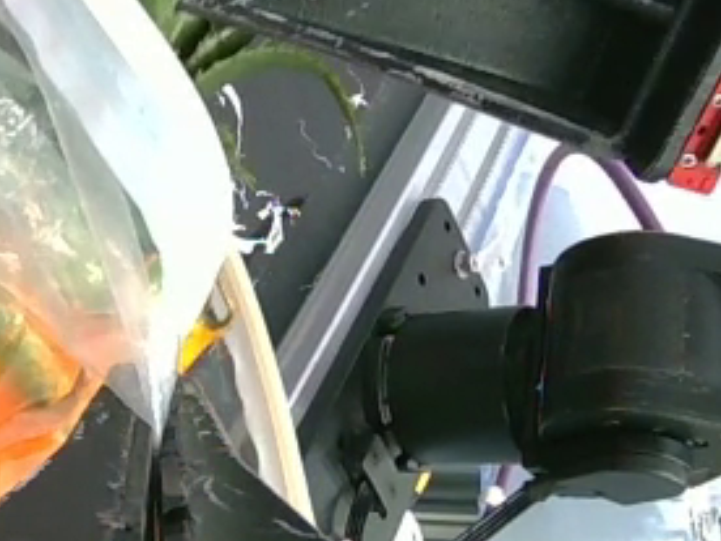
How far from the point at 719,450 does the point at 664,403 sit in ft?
0.093

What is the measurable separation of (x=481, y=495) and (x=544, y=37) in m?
0.350

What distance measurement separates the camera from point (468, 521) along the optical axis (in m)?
0.485

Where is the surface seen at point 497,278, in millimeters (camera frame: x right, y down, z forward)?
(70, 4, 561)

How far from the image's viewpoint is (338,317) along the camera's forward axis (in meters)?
0.423

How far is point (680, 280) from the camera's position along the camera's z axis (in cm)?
35.9

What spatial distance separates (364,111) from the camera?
475mm

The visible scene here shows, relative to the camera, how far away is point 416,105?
53.4cm

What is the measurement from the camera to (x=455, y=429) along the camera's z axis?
1.329 feet

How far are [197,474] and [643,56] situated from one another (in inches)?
4.25

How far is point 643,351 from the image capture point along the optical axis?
349mm

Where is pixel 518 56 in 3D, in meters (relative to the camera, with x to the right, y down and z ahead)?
(0.026, -0.036, 0.178)

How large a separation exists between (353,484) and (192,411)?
0.287m

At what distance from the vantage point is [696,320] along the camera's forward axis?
0.354 metres

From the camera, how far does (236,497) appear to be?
0.322ft

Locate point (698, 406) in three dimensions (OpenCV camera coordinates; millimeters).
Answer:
(103, 43, 341)
